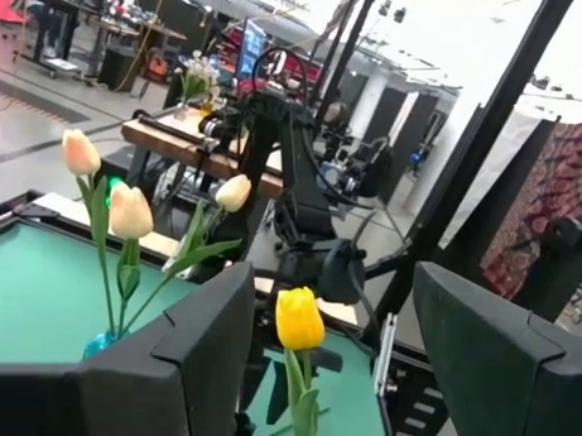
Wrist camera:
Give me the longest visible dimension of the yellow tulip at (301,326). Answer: about 1.8 in
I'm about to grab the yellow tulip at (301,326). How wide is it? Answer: about 1.3 in
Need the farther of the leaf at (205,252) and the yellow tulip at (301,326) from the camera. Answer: the leaf
